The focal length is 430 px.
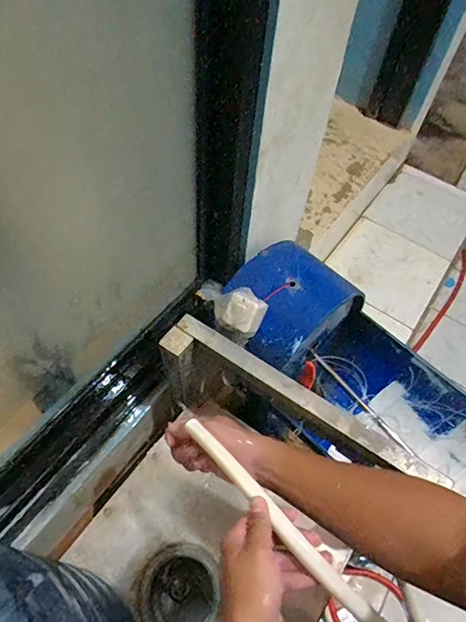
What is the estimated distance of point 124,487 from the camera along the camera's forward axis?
72.3 cm

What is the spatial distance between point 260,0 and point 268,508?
562 mm

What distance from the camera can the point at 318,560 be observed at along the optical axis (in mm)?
424

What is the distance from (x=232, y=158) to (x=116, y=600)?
26.82 inches

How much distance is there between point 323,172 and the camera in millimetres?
1482

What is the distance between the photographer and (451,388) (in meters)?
0.862

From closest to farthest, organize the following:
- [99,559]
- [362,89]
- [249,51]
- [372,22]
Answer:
[249,51], [99,559], [372,22], [362,89]

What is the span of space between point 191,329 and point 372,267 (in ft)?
3.702

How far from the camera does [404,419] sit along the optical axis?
35.96 inches

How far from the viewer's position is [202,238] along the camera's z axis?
2.546 feet

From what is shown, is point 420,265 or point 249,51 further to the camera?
point 420,265

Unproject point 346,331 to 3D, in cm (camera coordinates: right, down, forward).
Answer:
(24.2, 4.3, 92.2)

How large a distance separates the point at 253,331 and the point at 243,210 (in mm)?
210

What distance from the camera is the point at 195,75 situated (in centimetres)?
56.2

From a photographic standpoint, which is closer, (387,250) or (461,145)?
(387,250)

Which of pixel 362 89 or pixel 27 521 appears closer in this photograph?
pixel 27 521

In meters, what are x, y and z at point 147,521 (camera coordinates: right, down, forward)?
(-0.138, 0.340, 0.696)

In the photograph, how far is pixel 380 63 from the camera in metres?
1.416

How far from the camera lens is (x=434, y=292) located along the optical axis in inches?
66.97

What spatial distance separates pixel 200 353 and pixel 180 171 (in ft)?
0.944

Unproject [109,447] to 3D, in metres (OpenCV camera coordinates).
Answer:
(-0.234, 0.258, 0.817)

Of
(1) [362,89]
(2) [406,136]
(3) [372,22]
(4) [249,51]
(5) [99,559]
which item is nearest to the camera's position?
(4) [249,51]

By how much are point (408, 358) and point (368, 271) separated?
77.7 centimetres
